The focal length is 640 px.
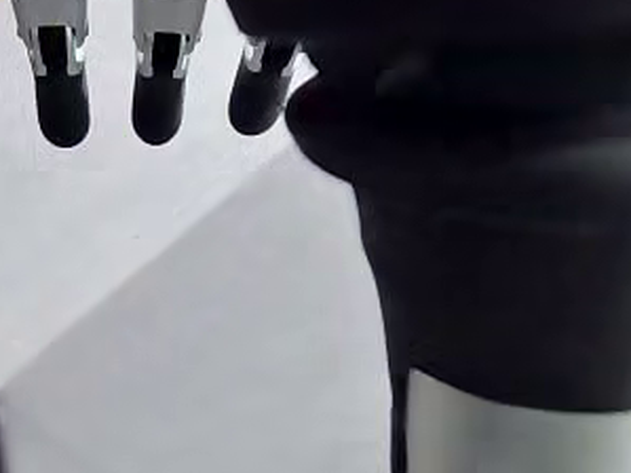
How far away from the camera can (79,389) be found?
1.216 metres

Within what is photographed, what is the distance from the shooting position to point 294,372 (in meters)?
1.027

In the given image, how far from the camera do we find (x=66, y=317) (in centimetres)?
132.5

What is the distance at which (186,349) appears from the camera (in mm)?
1157

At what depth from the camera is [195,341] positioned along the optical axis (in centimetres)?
115.6

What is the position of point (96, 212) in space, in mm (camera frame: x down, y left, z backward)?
(-50, 447, -1239)

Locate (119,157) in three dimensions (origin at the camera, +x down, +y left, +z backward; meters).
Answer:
(-0.157, 0.387, -1.208)

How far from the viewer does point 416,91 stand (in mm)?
106

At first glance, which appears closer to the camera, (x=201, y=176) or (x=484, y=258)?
(x=484, y=258)

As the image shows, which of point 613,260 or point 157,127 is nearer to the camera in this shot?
point 613,260

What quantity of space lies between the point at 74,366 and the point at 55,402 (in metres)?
0.080

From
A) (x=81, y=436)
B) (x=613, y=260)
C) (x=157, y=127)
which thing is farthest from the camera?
(x=81, y=436)

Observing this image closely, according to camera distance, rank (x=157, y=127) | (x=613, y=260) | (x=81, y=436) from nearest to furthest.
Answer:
(x=613, y=260) < (x=157, y=127) < (x=81, y=436)

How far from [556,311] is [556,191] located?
0.093ft

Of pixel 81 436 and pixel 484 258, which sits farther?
pixel 81 436

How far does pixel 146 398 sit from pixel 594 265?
1.111 metres

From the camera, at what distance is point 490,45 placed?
95mm

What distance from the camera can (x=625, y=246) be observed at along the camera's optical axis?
0.369 ft

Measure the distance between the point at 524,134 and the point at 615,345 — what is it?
0.047 m

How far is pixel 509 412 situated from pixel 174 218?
4.112 feet

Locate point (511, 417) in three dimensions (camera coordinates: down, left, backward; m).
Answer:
(0.037, -0.039, -0.142)

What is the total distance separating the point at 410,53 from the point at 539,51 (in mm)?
17

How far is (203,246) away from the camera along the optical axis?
1306mm
